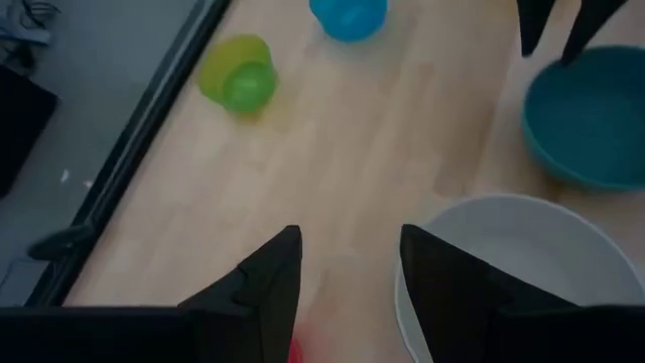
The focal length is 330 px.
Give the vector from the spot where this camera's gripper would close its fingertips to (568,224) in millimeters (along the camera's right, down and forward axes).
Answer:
(191, 14, 156)

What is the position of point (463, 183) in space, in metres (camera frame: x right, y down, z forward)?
(0.163, -0.002, 0.385)

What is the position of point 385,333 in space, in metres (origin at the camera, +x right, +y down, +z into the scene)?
(0.066, 0.161, 0.352)

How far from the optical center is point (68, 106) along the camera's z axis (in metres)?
1.76

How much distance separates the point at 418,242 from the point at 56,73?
8.150 feet

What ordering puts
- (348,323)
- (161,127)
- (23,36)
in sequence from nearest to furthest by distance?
(348,323) < (161,127) < (23,36)

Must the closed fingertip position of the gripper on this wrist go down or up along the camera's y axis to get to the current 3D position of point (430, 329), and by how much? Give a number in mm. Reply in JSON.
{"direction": "down", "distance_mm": 19}

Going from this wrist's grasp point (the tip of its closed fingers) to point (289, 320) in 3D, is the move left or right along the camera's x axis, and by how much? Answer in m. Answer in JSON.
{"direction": "left", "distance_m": 0.019}

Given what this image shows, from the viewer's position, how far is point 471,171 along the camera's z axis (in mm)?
387

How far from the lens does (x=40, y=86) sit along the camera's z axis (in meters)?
1.73

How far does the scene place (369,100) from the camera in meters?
0.45

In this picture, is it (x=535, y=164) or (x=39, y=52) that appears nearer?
(x=535, y=164)

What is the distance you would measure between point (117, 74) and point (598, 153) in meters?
2.07

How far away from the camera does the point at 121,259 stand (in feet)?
1.53

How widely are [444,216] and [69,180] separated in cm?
186.2

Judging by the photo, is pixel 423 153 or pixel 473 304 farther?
pixel 423 153

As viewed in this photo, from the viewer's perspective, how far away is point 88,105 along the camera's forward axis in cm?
172.2

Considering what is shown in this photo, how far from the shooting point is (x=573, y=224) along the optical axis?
0.26 metres

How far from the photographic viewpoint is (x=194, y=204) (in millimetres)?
468

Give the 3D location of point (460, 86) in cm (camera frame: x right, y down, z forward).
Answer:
(17.8, -12.9, 42.8)

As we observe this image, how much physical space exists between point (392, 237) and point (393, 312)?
82 millimetres

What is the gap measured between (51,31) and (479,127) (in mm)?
2660

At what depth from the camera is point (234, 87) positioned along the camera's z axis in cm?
52.0

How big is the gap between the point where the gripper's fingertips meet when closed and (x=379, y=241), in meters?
0.29

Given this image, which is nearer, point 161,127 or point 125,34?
point 161,127

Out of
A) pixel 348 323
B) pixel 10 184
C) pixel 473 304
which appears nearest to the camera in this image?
pixel 473 304

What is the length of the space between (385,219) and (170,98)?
0.40 metres
